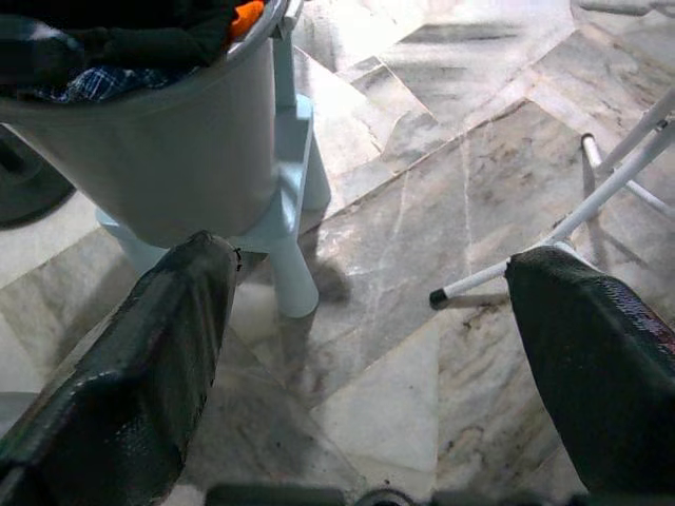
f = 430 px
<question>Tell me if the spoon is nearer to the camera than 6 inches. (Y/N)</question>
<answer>not visible</answer>
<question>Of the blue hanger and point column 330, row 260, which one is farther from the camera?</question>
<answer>no blue hanger in this image</answer>
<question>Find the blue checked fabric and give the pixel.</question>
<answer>column 115, row 79</answer>
